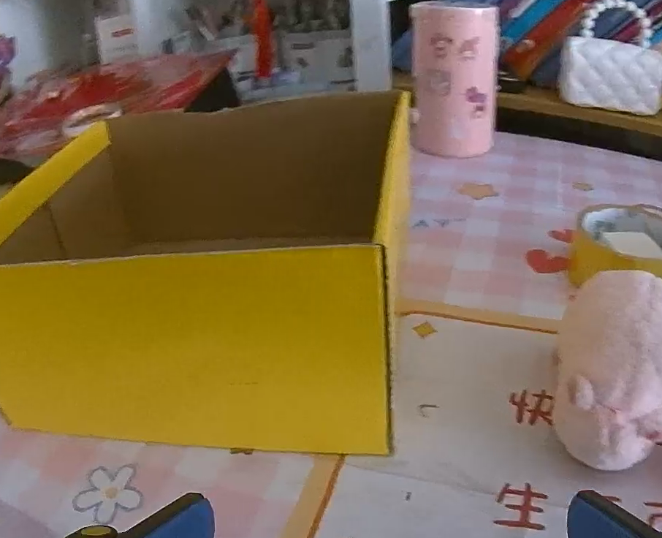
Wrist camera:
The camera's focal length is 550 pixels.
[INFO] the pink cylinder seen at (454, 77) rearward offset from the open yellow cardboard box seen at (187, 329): 28.8 centimetres.
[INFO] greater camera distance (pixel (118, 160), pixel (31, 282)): Pixel (118, 160).
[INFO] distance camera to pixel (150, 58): 80.7 centimetres.
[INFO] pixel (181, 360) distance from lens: 23.1 centimetres.
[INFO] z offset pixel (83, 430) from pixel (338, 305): 7.2 centimetres.
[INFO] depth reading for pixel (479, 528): 21.3 centimetres.
